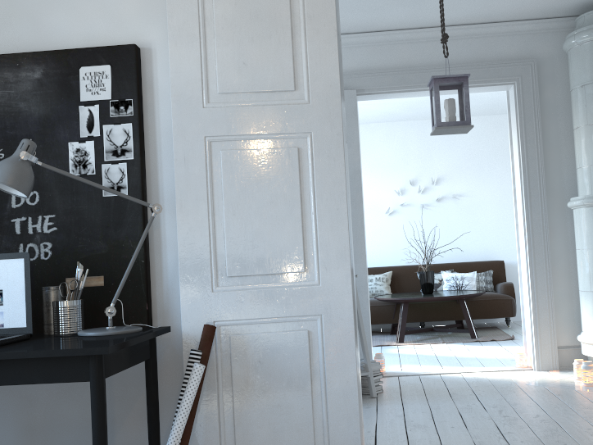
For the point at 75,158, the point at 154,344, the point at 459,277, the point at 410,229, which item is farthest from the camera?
the point at 410,229

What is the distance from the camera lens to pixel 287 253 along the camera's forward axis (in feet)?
9.32

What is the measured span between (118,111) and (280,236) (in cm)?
85

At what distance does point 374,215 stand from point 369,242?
0.38 m

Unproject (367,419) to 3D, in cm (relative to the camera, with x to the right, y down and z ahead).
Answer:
(43, 119, 440)

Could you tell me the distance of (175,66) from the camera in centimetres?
286

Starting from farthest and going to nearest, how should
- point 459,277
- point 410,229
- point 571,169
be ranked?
point 410,229, point 459,277, point 571,169

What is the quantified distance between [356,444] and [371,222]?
7.19m

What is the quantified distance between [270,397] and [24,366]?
93cm

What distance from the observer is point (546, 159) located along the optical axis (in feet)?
19.0

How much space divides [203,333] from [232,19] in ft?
4.03

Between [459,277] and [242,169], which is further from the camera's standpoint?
[459,277]

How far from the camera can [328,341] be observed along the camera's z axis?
2827 millimetres

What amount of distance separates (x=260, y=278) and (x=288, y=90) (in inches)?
29.4

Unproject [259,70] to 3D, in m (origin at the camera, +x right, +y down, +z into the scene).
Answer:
(-0.15, -0.60, 2.88)

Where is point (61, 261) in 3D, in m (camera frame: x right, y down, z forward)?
(-0.95, 0.16, 3.00)

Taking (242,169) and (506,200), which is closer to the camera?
(242,169)

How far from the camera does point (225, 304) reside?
282 centimetres

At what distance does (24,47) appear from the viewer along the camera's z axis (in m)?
3.12

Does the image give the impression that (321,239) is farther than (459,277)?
No

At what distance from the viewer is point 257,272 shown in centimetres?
283

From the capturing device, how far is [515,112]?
583 centimetres

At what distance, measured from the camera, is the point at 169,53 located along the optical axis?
2864 mm
